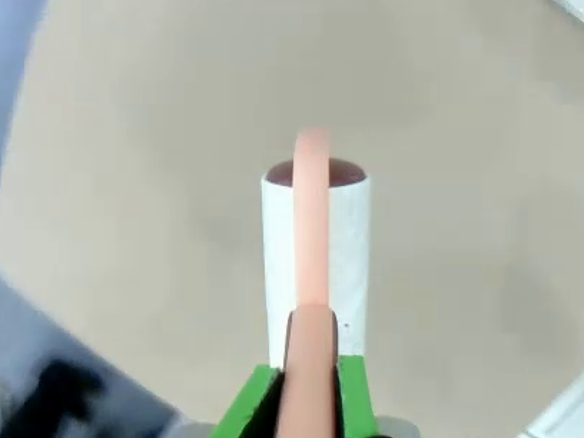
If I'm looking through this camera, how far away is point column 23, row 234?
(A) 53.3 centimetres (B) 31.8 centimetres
(A)
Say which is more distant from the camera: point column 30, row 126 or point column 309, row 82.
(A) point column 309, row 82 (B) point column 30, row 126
(B)
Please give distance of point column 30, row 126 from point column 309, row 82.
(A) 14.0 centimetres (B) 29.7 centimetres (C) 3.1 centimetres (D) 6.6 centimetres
(B)
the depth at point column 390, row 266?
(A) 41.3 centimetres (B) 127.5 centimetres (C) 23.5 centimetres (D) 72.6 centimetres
(A)
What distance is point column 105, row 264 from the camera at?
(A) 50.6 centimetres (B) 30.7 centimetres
(A)
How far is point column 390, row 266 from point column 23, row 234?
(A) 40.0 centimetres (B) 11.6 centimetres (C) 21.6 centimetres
(A)
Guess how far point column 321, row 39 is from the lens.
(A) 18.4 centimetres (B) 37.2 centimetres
(B)
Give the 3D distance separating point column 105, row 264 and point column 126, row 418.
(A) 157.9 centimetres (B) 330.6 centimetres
(A)
